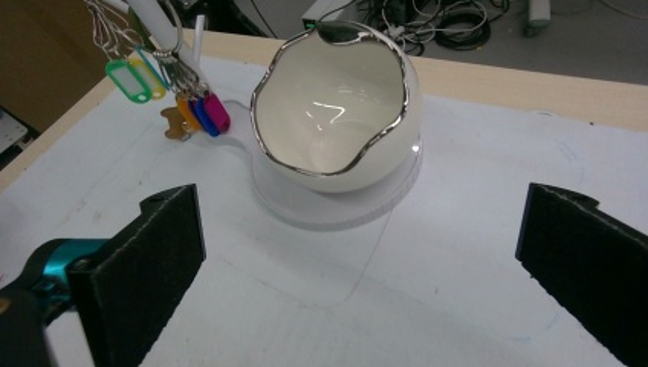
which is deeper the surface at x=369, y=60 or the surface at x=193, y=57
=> surface at x=193, y=57
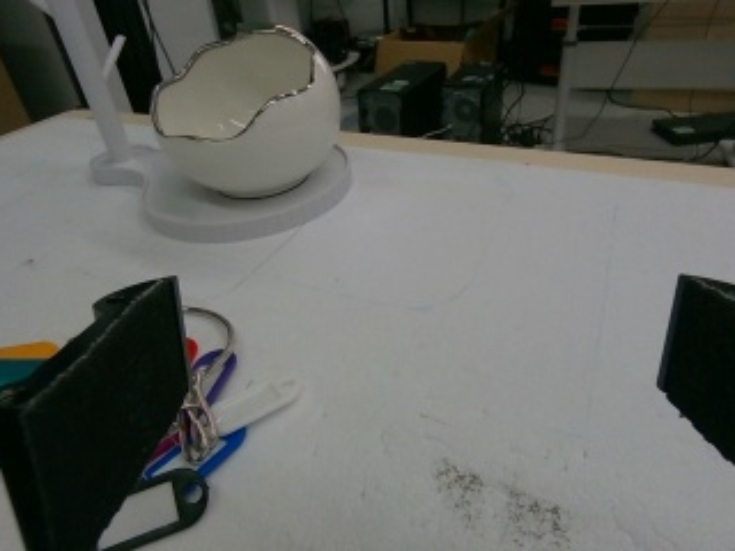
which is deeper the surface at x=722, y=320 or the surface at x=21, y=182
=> surface at x=21, y=182
